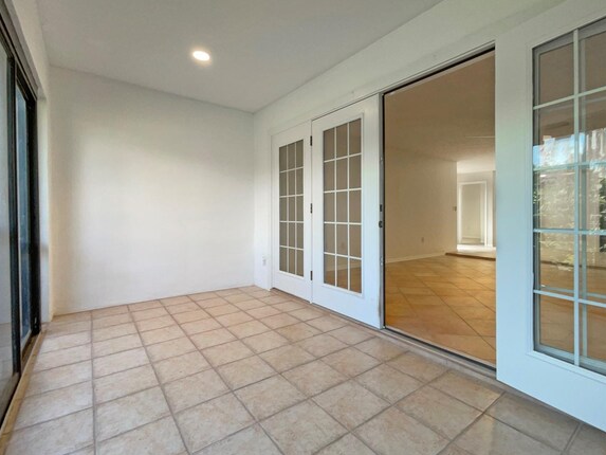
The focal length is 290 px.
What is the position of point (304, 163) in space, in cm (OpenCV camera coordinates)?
(2, -79, 365)

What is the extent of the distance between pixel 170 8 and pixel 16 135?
1443mm

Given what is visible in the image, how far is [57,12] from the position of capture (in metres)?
2.40

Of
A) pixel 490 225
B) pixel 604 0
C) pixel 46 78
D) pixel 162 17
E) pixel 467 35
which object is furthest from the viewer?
pixel 490 225

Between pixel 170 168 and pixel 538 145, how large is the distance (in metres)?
3.83

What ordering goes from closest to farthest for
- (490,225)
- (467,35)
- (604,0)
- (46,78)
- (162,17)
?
(604,0)
(467,35)
(162,17)
(46,78)
(490,225)

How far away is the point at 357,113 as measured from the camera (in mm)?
2879

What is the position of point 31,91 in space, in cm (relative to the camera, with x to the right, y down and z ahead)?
(-240, -120, 271)

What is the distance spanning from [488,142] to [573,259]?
536cm

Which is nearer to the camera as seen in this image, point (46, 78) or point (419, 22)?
point (419, 22)

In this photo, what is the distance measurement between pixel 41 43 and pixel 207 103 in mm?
1788

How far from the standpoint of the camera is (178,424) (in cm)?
151

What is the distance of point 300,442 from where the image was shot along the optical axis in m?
1.37

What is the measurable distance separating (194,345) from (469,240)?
1036 cm

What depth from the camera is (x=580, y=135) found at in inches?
59.8

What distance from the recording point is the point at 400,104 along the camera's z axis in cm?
406

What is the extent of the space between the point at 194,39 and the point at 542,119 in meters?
2.79

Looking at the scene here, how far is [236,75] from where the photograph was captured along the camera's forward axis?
3371 millimetres

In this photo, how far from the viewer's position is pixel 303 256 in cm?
373

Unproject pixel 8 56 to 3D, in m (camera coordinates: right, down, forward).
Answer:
(-1.88, -1.09, 1.98)

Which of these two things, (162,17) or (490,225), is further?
(490,225)

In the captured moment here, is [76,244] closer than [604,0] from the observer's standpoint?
No

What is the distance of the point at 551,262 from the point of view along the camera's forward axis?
1.63 m
